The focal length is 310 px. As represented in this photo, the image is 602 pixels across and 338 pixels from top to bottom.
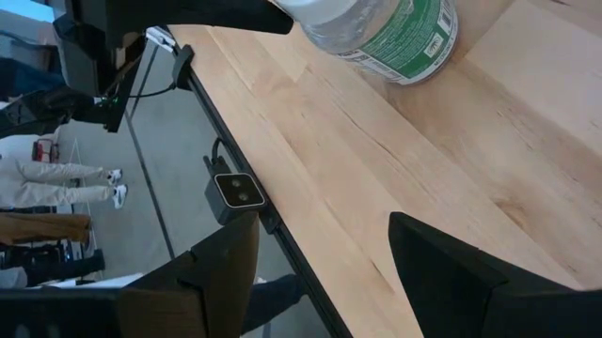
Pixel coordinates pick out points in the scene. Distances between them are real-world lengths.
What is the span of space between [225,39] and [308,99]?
0.175 m

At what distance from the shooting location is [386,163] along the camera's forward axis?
230mm

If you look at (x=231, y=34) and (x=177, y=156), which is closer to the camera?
(x=231, y=34)

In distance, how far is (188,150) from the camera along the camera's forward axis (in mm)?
2071

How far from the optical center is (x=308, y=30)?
15.2 centimetres

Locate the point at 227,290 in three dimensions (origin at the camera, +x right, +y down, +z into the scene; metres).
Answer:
(-0.017, 0.028, 0.072)

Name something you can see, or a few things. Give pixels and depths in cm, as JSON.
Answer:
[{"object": "bottle", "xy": [386, 29], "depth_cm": 14.7}]

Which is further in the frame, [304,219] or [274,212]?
[274,212]

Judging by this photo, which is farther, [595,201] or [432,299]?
[595,201]

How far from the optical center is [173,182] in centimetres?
221.6

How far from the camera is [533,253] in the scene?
0.549ft

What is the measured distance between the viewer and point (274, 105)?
0.318 m

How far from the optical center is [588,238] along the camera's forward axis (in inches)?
6.01

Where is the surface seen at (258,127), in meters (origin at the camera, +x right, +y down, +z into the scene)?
(-0.044, -0.049, 0.334)

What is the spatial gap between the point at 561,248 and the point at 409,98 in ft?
0.411

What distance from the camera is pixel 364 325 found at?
0.780ft

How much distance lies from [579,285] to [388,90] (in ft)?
0.528

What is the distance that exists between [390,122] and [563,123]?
0.099 m
